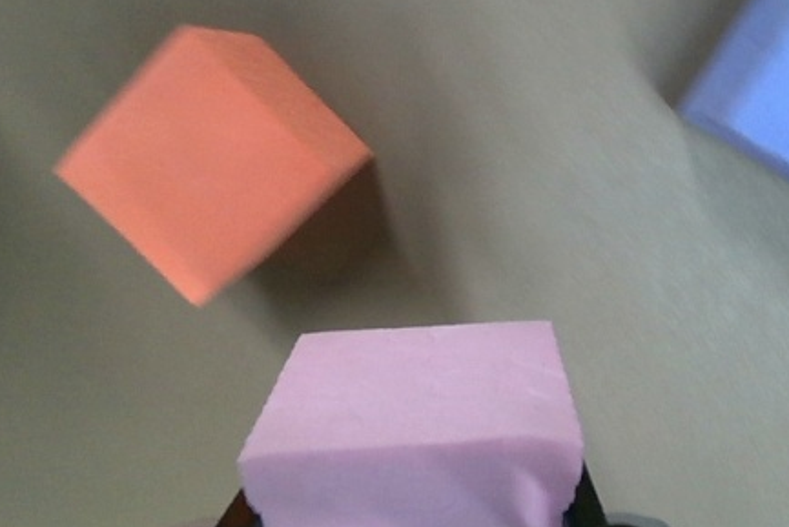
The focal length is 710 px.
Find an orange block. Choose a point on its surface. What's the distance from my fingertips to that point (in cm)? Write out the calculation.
Where the fingertips would meet: at (424, 471), depth: about 16.4 cm
Orange block: at (214, 155), depth: about 20.3 cm
Ahead = object depth - fingertip depth = 20.3 - 16.4 = 3.9 cm
Right of the fingertips: about -6.3 cm
Down from the fingertips: about -7.7 cm
Straight-line distance = sqrt(ahead^2 + right^2 + down^2) = sqrt(3.9^2 + (-6.3)^2 + (-7.7)^2) = 10.7 cm
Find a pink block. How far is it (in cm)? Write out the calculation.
Pixel: (412, 456)
Edge pixels: (245, 485), (574, 485)
Size in the image = 574 - 245 = 329 px
Physical size: about 5.9 cm
Distance = focal length * physical size / size in the image = 710 * 5.9 / 329 = 12.7 cm
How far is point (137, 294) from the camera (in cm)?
27.8
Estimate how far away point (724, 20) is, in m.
0.25
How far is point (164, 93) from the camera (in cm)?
20.0
